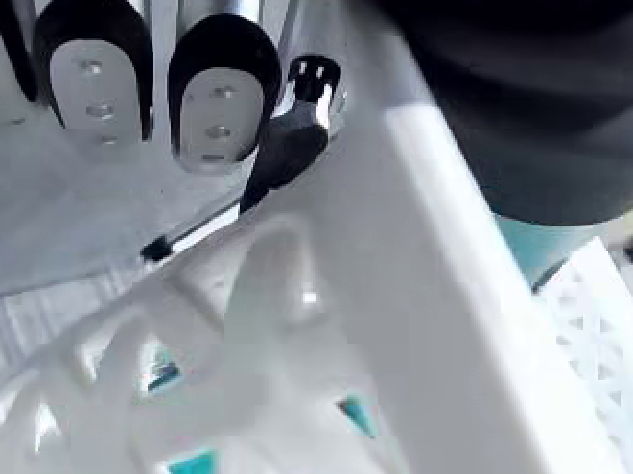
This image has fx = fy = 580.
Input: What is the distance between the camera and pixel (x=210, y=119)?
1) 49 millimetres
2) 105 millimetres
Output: 2) 105 millimetres
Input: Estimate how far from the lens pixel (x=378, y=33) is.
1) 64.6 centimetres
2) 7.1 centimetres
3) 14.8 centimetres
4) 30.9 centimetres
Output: 2) 7.1 centimetres
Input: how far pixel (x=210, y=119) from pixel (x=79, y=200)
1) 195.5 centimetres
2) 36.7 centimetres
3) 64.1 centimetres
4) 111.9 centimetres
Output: 2) 36.7 centimetres
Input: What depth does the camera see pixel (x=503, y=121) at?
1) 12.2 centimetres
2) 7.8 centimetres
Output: 2) 7.8 centimetres
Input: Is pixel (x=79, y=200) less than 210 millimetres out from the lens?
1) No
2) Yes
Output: 1) No
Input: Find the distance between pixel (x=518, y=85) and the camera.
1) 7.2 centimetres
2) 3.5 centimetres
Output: 1) 7.2 centimetres
